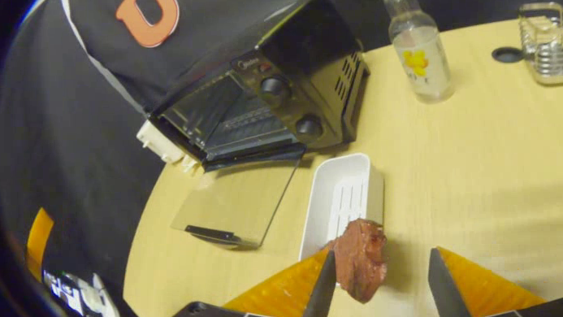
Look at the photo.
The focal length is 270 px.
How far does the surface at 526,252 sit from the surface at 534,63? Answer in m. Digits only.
0.272

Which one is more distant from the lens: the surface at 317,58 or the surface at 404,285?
surface at 317,58

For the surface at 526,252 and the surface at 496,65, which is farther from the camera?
surface at 496,65

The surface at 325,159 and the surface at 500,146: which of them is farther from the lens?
surface at 325,159

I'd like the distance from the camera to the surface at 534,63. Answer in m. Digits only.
0.191

